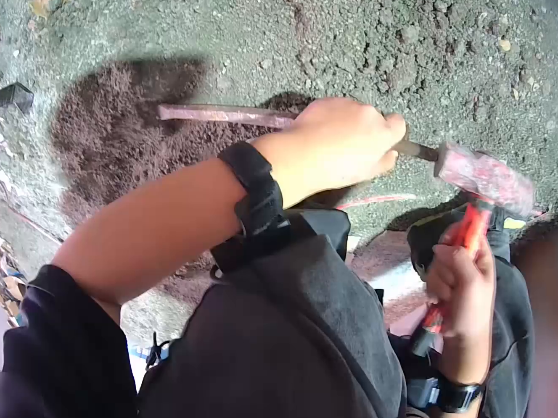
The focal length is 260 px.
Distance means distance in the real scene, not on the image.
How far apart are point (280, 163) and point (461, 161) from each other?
0.156m

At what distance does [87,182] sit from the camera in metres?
0.376

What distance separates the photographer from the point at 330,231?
29.8cm

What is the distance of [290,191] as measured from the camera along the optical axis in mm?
182

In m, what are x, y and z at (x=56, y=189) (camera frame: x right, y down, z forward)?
(-0.438, -0.051, 0.371)

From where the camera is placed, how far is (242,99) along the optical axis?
0.280 meters

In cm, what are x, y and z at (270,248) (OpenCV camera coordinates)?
(-0.7, 3.3, 21.1)

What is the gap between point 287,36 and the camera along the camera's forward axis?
0.227 m

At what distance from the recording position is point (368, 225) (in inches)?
19.61

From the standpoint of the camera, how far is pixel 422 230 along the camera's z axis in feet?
1.477

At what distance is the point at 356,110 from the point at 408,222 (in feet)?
1.134

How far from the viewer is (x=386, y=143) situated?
0.651 ft

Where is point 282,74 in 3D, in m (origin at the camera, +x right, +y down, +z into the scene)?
(0.008, -0.147, 0.256)

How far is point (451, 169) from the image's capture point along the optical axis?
181 millimetres
